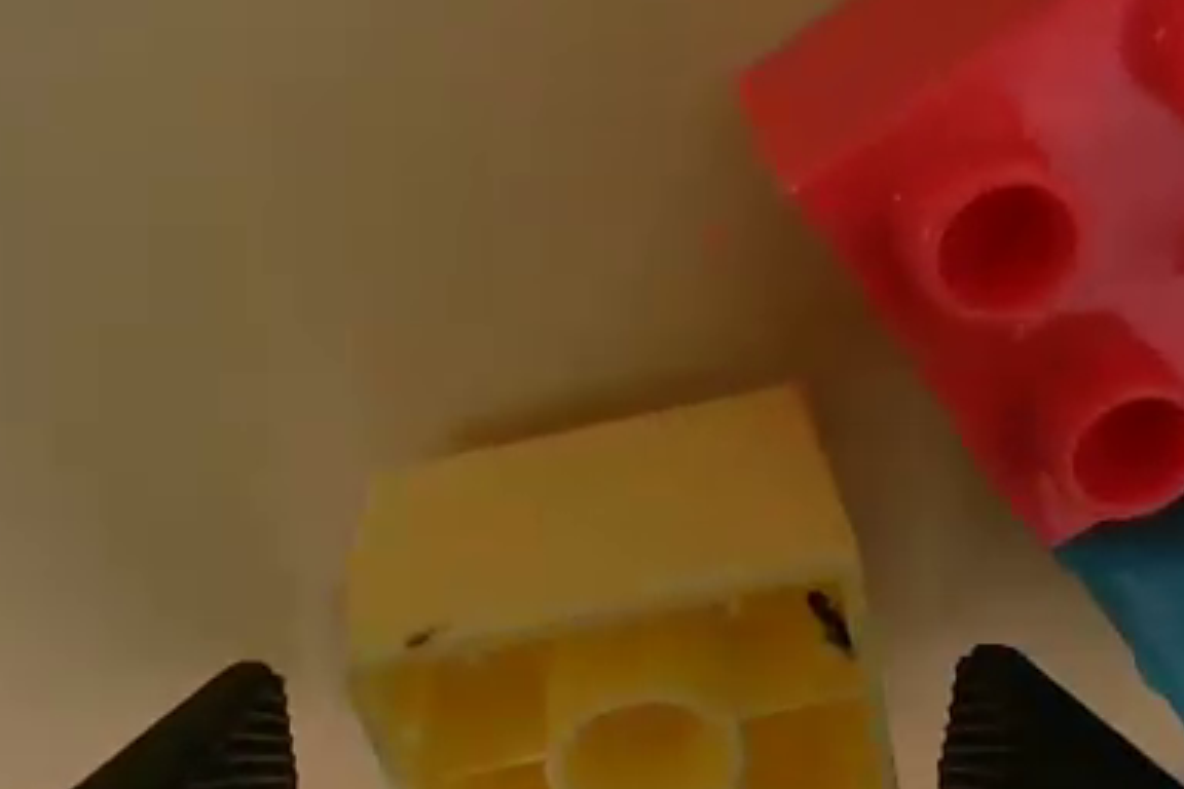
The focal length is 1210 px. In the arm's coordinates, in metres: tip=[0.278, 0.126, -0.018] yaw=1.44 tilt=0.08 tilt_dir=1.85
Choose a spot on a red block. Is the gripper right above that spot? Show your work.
Red block: pixel (1179, 152)
Going straight down, the gripper lands at: (624, 722)
Error right in the picture ~ 0.030 m
Error up in the picture ~ 0.050 m
Picture right, in the arm's axes = (cos(yaw), sin(yaw)) = (cos(1.44), sin(1.44)) = (0.130, 0.991)
Picture up, in the arm's axes = (-sin(yaw), cos(yaw)) = (-0.991, 0.130)
Move = error right * picture right + error up * picture up = 0.030 * (0.130, 0.991) + 0.050 * (-0.991, 0.130) = (-0.046, 0.036) m
Target = tip + move = (0.278, 0.126) + (-0.046, 0.036) = (0.232, 0.162) m
Length of the move = sqrt((-0.046)**2 + 0.036**2) = 0.058 m
Lined up (within 0.02 m)? 0.058 >= 0.02, so no
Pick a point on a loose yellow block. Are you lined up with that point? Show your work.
Loose yellow block: pixel (608, 534)
Going straight down, the gripper lands at: (624, 722)
Error right in the picture ~ -0.002 m
Error up in the picture ~ 0.022 m
Picture right, in the arm's axes = (cos(yaw), sin(yaw)) = (cos(1.44), sin(1.44)) = (0.130, 0.991)
Picture up, in the arm's axes = (-sin(yaw), cos(yaw)) = (-0.991, 0.130)
Move = error right * picture right + error up * picture up = -0.002 * (0.130, 0.991) + 0.022 * (-0.991, 0.130) = (-0.022, 0.001) m
Target = tip + move = (0.278, 0.126) + (-0.022, 0.001) = (0.256, 0.127) m
Length of the move = sqrt((-0.022)**2 + 0.001**2) = 0.022 m
Lined up (within 0.02 m)? 0.022 >= 0.02, so no
